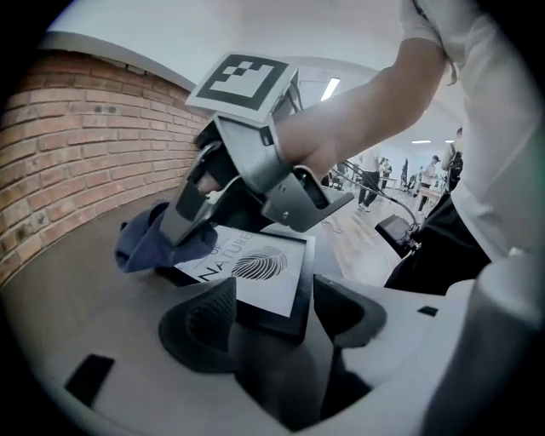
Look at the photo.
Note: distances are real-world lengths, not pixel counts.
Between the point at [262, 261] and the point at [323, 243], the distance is 110 millimetres.
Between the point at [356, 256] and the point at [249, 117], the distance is 1662 millimetres.
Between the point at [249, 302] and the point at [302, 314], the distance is 52 millimetres.
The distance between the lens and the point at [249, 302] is 109 millimetres.
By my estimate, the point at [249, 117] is 81 millimetres from the camera.
